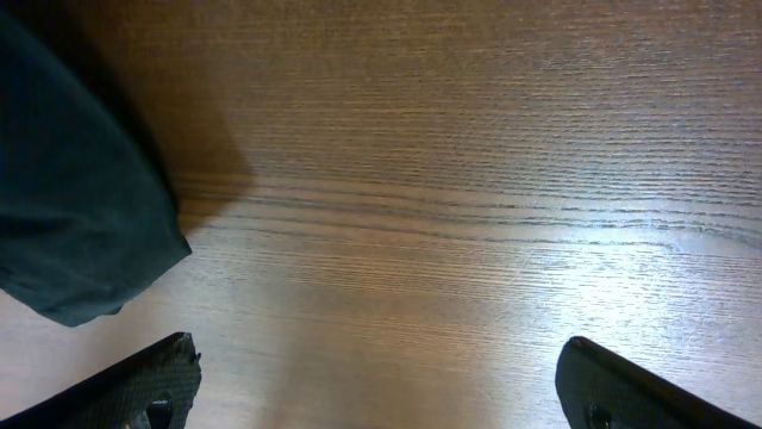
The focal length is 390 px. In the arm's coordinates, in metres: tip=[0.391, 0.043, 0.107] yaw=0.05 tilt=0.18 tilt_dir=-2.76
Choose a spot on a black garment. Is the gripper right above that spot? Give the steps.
Black garment: at (91, 237)
Where the gripper would land: (417, 176)
Offset right in the picture ≈ -0.173 m
Offset up in the picture ≈ -0.035 m
Picture right, in the arm's axes = (cos(yaw), sin(yaw)) = (cos(0.05), sin(0.05)) = (0.999, 0.050)
Picture up, in the arm's axes = (-sin(yaw), cos(yaw)) = (-0.050, 0.999)
Move = offset right × picture right + offset up × picture up = -0.173 × (0.999, 0.050) + (-0.035) × (-0.050, 0.999) = (-0.171, -0.044) m
Goal = tip + move = (0.391, 0.043) + (-0.171, -0.044) = (0.220, -0.001) m
Length of the move = √((-0.171)² + (-0.044)²) = 0.177 m
Lined up (within 0.02 m)? 0.177 ≥ 0.02, so no
